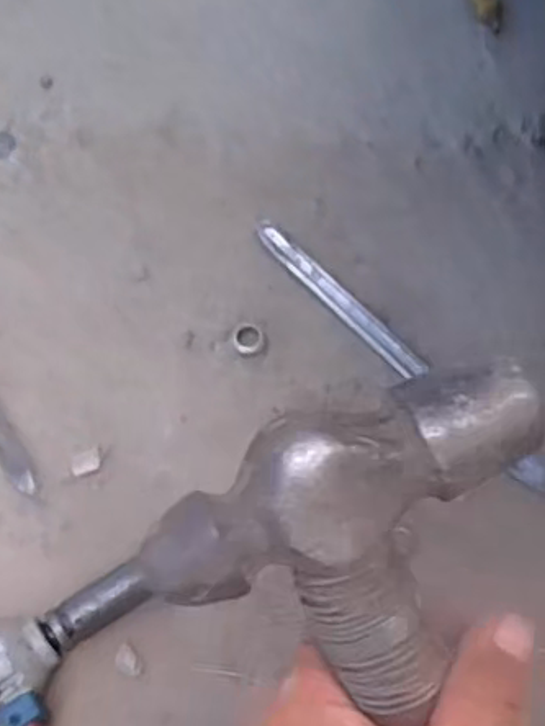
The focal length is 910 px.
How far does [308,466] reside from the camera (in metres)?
0.25

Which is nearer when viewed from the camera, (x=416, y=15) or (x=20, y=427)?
(x=20, y=427)

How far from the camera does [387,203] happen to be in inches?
27.17

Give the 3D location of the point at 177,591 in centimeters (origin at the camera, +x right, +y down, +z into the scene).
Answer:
(-2.7, 6.5, 25.5)

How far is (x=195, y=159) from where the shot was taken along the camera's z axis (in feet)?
2.33

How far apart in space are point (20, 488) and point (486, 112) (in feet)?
1.44

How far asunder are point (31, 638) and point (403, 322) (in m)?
0.32

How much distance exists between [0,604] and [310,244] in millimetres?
329

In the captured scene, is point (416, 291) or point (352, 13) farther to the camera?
point (352, 13)

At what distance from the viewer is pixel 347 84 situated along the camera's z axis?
734mm

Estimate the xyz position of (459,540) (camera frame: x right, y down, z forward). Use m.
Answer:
(0.119, 0.114, 0.577)

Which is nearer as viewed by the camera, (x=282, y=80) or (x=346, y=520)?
(x=346, y=520)

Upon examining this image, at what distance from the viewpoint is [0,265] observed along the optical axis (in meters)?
0.67

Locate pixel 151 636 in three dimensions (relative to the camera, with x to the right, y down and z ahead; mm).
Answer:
(-76, 172, 559)

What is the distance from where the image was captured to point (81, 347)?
2.107 ft

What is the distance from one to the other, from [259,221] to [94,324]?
0.14 metres

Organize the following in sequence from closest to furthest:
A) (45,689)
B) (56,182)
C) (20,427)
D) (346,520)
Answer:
(346,520)
(45,689)
(20,427)
(56,182)

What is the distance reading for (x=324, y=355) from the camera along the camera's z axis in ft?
2.06

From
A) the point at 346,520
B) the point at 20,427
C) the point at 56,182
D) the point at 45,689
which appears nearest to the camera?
the point at 346,520

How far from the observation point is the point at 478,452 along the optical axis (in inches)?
10.42

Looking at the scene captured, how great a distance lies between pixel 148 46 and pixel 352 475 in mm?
592

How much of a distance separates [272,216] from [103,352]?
15.9 cm

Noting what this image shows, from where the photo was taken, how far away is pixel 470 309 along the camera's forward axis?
25.41 inches
